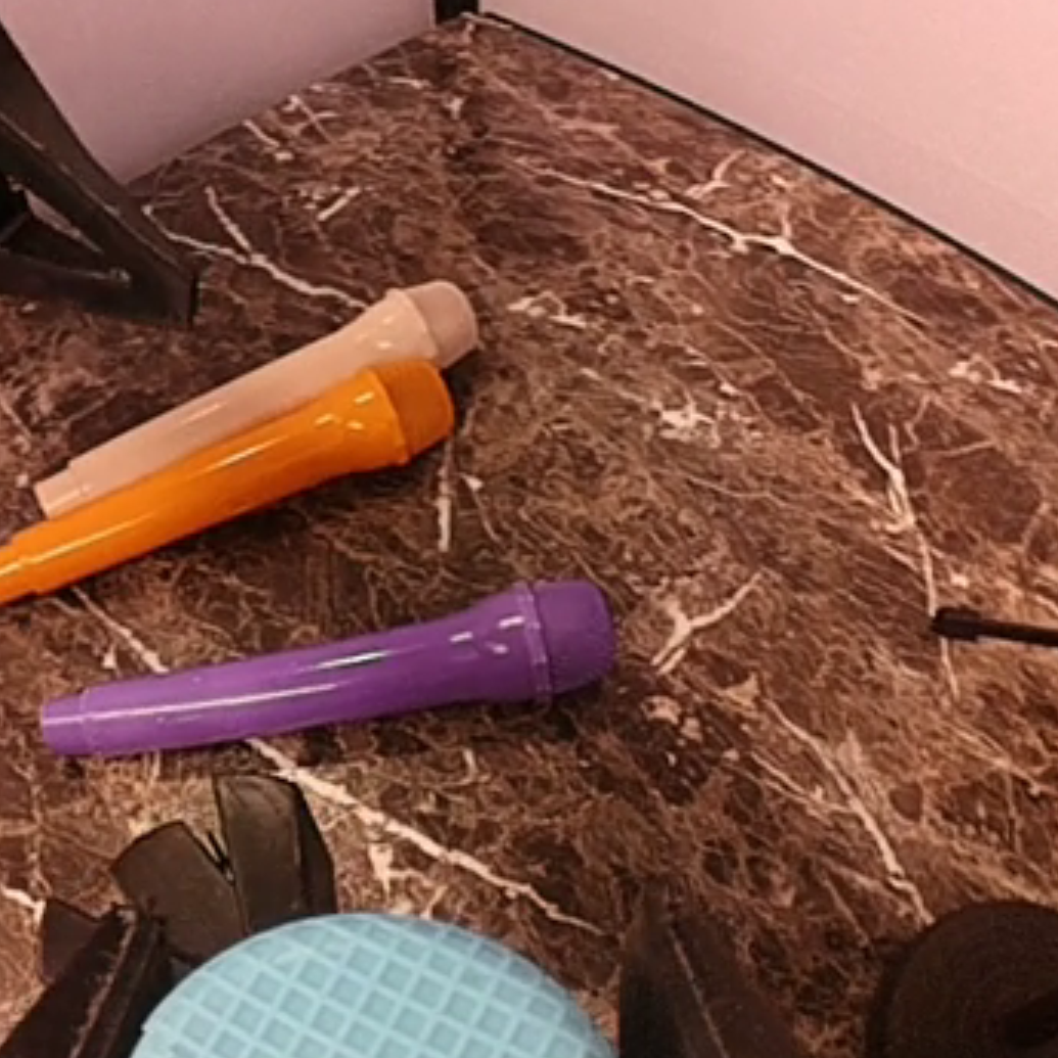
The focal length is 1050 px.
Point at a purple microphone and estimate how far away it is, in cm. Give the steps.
Location: (535, 639)
Edges: (43, 709), (614, 629)
Size in the image = sqrt((614 - 43)**2 + (709 - 629)**2) = 577 px
Physical size ~ 23.2 cm
Depth = focal length * physical size / size in the image = 1050 * 23.2 / 577 = 42.2 cm
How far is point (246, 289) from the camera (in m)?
0.606
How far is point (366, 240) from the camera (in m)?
0.627
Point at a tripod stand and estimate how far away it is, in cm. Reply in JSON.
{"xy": [1007, 1007], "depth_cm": 29.8}
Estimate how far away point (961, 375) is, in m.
0.522
